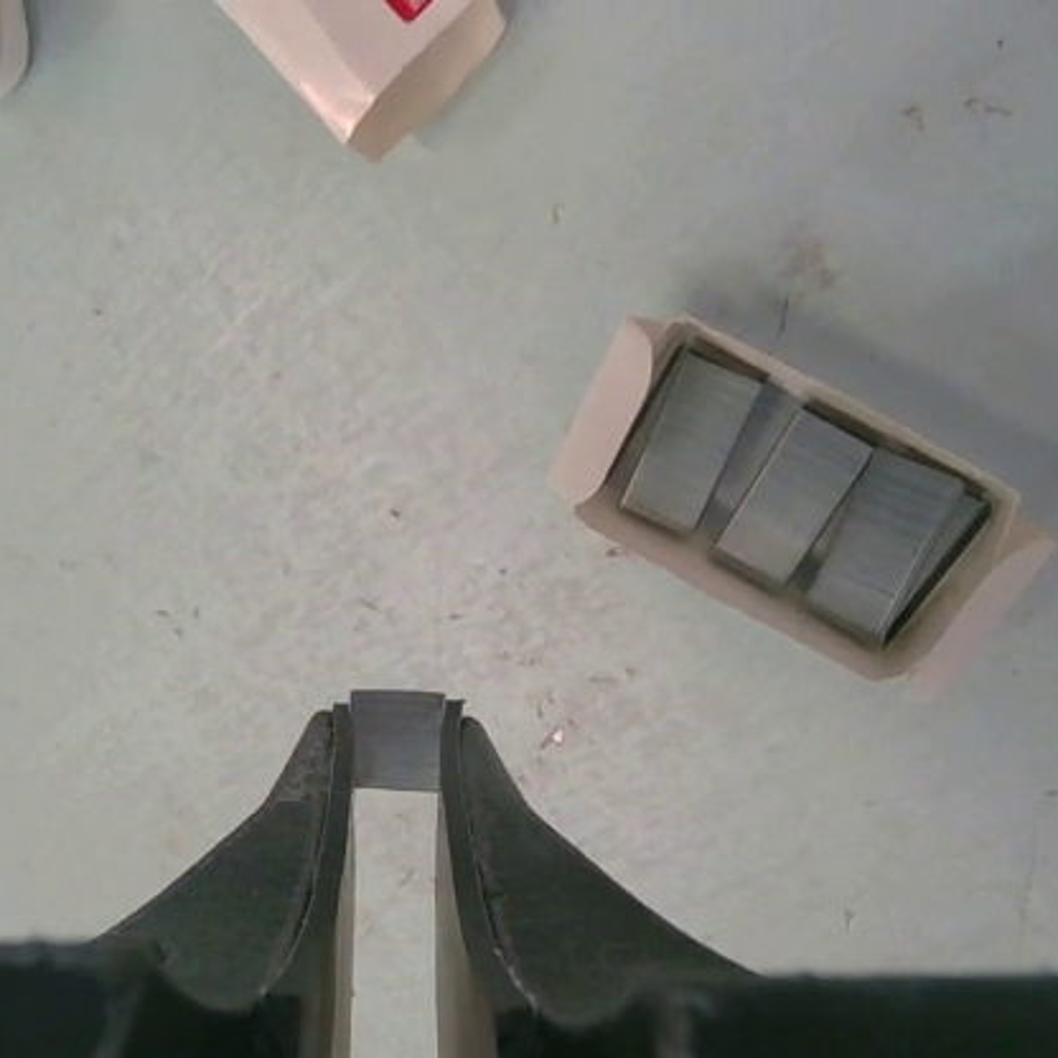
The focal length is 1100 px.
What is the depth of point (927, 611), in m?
0.16
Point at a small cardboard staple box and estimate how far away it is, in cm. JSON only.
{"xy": [1005, 558], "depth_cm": 14.8}
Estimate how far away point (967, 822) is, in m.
0.18
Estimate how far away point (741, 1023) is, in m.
0.03
